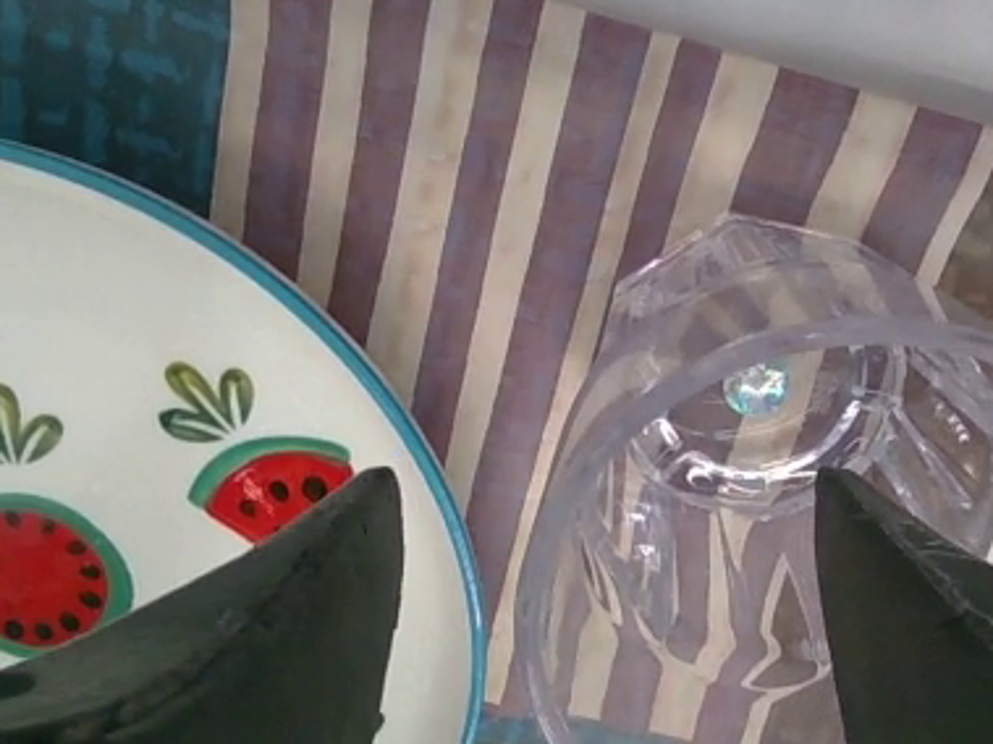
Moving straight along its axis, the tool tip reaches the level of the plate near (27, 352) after 5cm.
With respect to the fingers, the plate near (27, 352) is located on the left.
